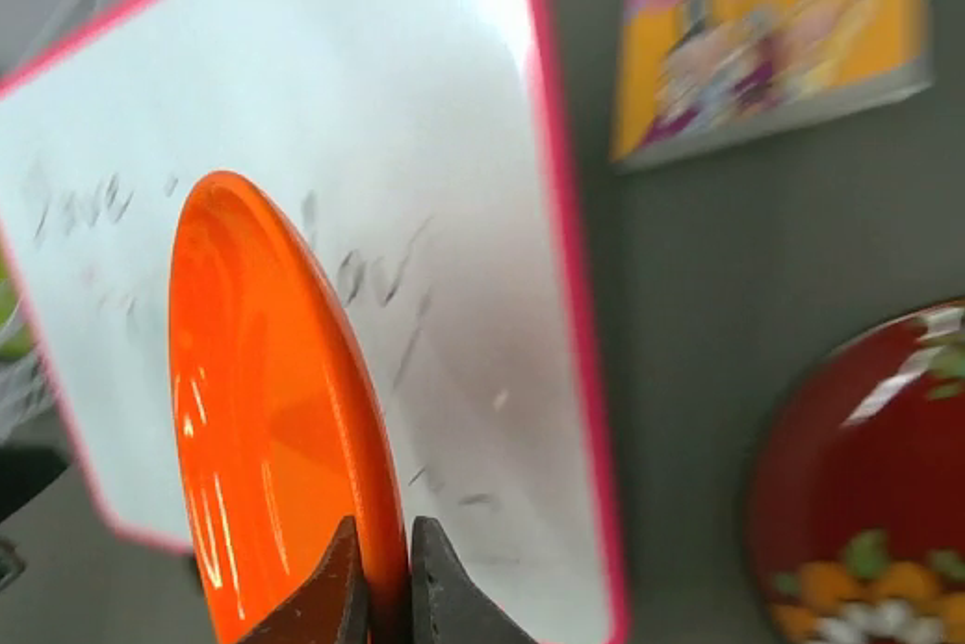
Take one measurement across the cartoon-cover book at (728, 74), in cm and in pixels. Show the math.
Physical size ≈ 13.8 cm
Endpoints: (620, 74), (926, 74)
Apparent size = 926 - 620 = 306 px
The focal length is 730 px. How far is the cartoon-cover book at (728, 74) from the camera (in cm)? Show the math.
Distance from the camera = focal length * physical size / apparent size = 730 * 13.8 / 306 = 32.9 cm
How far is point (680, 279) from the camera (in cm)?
34.5
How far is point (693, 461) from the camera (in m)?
0.318
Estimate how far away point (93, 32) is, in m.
0.345
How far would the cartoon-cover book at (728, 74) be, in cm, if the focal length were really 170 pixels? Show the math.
Distance from the camera = focal length * physical size / apparent size = 170 * 13.8 / 306 = 7.7 cm
